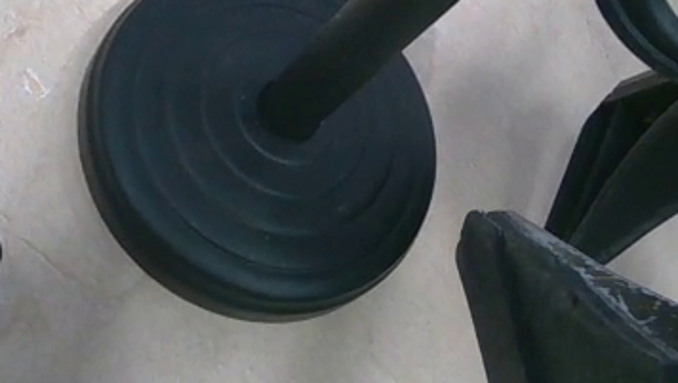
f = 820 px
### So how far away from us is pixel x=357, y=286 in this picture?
Somewhere near 23.9 centimeters.

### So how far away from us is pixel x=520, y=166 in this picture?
Somewhere near 30.0 centimeters.

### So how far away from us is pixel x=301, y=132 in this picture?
Somewhere near 23.3 centimeters.

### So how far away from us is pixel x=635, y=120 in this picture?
Somewhere near 24.3 centimeters.

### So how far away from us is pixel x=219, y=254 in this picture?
Somewhere near 22.1 centimeters.

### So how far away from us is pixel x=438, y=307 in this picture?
Somewhere near 26.5 centimeters.

